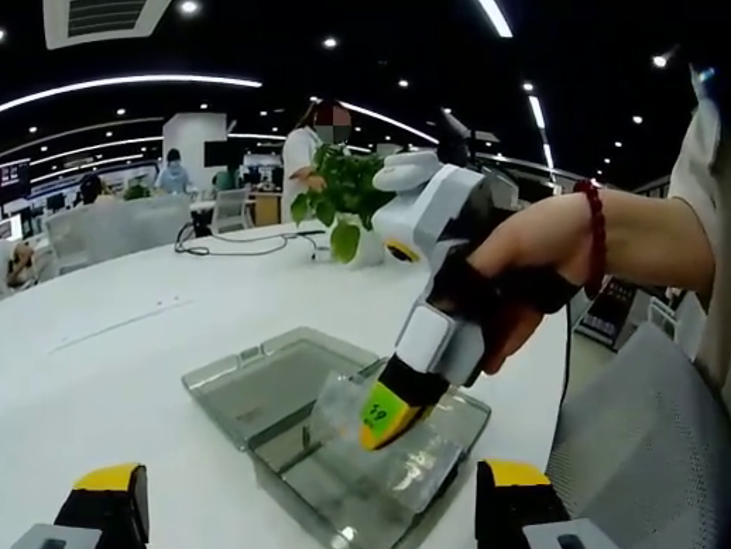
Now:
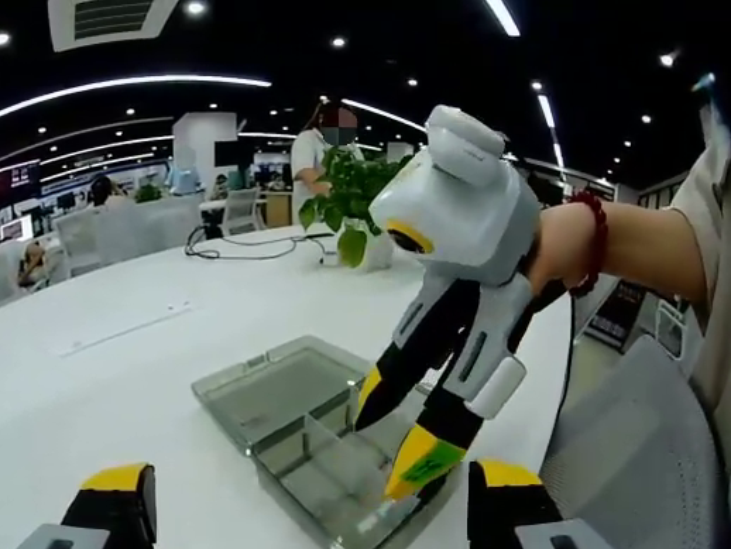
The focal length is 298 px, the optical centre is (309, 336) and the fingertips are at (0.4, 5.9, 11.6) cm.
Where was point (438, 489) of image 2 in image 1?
[447, 486]
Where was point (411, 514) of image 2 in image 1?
[422, 513]
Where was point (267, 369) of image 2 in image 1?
[261, 361]
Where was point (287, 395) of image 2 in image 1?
[283, 388]
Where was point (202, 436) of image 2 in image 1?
[195, 431]
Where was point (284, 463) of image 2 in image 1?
[284, 458]
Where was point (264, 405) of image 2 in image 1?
[260, 399]
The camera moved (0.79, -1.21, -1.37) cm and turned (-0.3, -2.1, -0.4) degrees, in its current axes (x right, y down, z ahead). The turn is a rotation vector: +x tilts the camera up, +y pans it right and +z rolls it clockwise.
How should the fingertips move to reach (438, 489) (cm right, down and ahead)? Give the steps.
Match in image 1: (447, 486)
Lens distortion: too large to triangulate
Depth by eye ~ 17.8 cm
Right of the camera ~ 9.2 cm
Down from the camera ~ 10.9 cm
From the fingertips = (right, down, depth) - fingertips = (9.2, 10.9, 17.8) - (0.4, 5.9, 11.6) = (8.8, 5.0, 6.2) cm
Is that point where the fingertips would close? no
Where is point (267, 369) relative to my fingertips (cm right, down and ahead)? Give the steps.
Match in image 1: (261, 361)
Lens distortion: small
Without the rotation = (261, 361) rotated by (0.3, 2.1, 0.4) degrees = (272, 359)
Shift in y = 359 - 369 = -10 px
Pixels from centre = 359 - 336 = 23 px
Depth = (focal length * move down - pixels from centre * move ahead) / shift = (298 * (-1.21) - 23 * (-1.37)) / (-10) = (-360.58 - (-31.51)) / (-10) = -329.07 / (-10) = 32.9 cm
Right of the camera = (x - centre x) * depth / focal length = (267 - 309) * 32.9 / 298 = -4.6 cm
Down from the camera = (y - centre y) * depth / focal length = (369 - 336) * 32.9 / 298 = 3.6 cm
From the fingertips = (right, down, depth) - fingertips = (-4.6, 3.6, 32.9) - (0.4, 5.9, 11.6) = (-5.0, -2.3, 21.3) cm
Is that point where the fingertips would close? no
